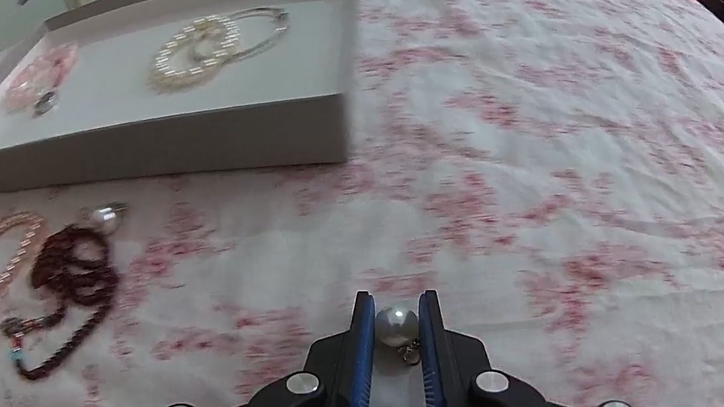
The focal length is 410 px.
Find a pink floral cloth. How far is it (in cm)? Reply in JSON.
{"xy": [613, 198], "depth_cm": 16.0}
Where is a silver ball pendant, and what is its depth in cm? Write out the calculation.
Pixel: (396, 323)
Endpoints: (396, 307), (396, 348)
Size in the image = 348 - 307 = 41 px
Actual size ≈ 1.3 cm
Distance = focal length × actual size / size in the image = 410 × 1.3 / 41 = 13.0 cm
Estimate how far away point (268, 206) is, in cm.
15.9
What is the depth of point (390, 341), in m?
0.12
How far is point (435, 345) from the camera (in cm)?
9.4
